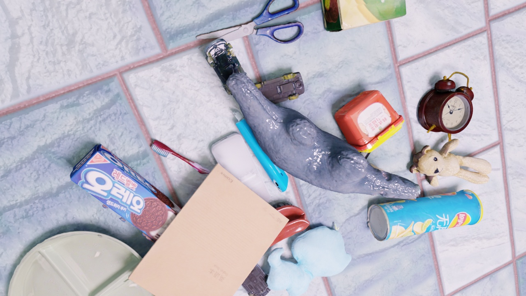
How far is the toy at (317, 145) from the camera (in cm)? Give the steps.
Endpoints: (227, 78), (415, 198)
True size ≈ 34.9 cm
Size in pixels = √((415 − 227)² + (198 − 78)²) = 223 px
Focal length ≈ 380 px
Distance = focal length × true size / size in pixels = 380 × 34.9 / 223 = 59.5 cm
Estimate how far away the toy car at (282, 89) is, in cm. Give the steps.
Endpoints: (259, 89), (301, 77)
True size ≈ 7.1 cm
Size in pixels = √((301 − 259)² + (89 − 77)²) = 44 px
Distance = focal length × true size / size in pixels = 380 × 7.1 / 44 = 61.3 cm
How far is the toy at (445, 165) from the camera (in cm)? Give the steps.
Endpoints: (409, 169), (491, 165)
True size ≈ 15.7 cm
Size in pixels = √((491 − 409)² + (169 − 165)²) = 82 px
Distance = focal length × true size / size in pixels = 380 × 15.7 / 82 = 72.8 cm
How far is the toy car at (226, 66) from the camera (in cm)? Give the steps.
Endpoints: (204, 51), (230, 93)
True size ≈ 7.6 cm
Size in pixels = √((230 − 204)² + (93 − 51)²) = 49 px
Distance = focal length × true size / size in pixels = 380 × 7.6 / 49 = 58.9 cm
